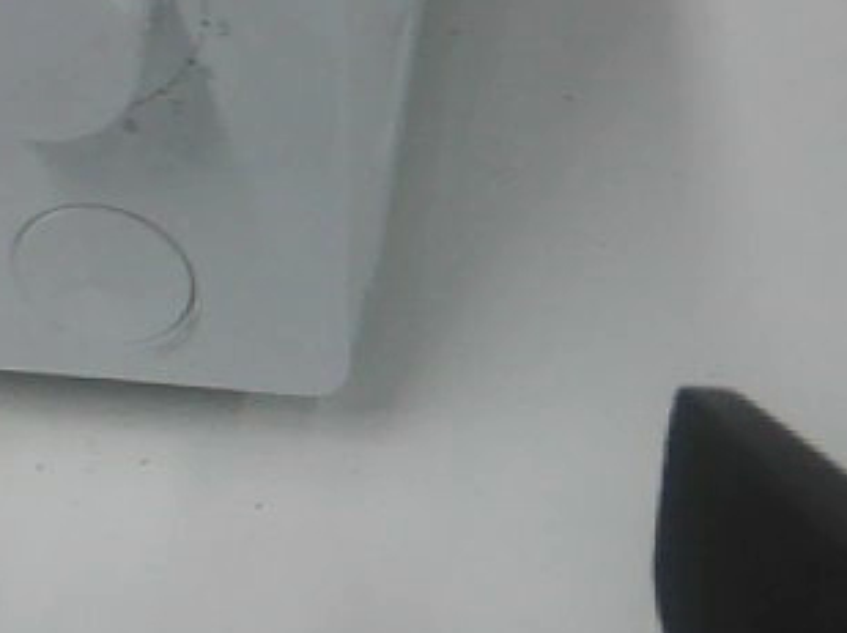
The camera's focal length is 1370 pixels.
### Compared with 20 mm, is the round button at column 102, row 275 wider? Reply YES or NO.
YES

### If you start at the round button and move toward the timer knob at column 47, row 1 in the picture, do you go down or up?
up

